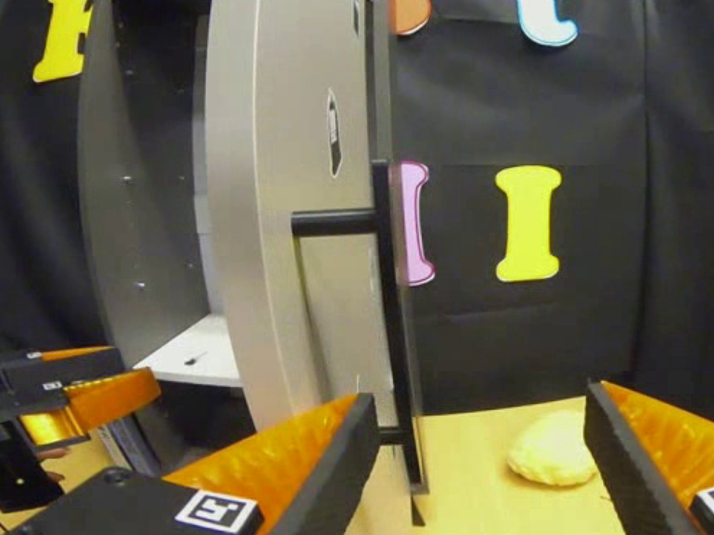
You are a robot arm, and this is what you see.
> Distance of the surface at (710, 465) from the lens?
About 3.0 in from the camera.
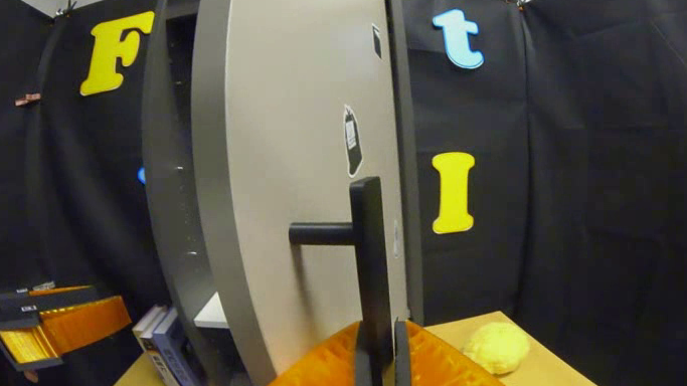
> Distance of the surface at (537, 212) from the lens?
About 38.2 in from the camera.
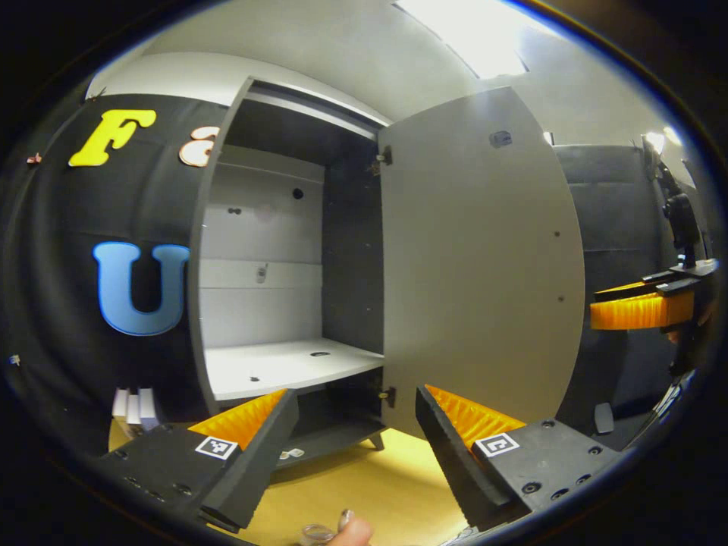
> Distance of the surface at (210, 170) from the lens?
About 10.1 in from the camera.
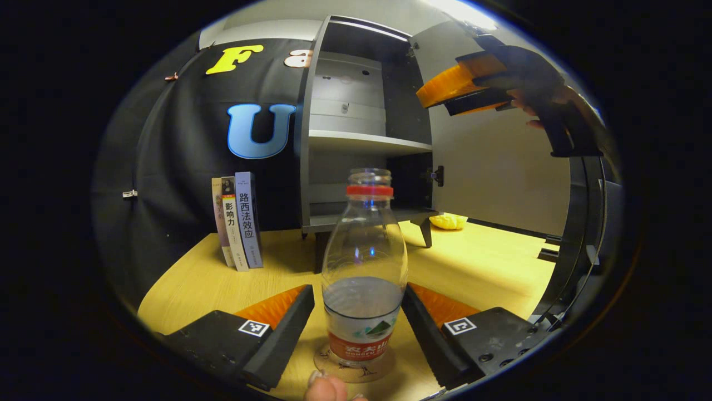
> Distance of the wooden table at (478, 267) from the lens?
About 14.8 in from the camera.
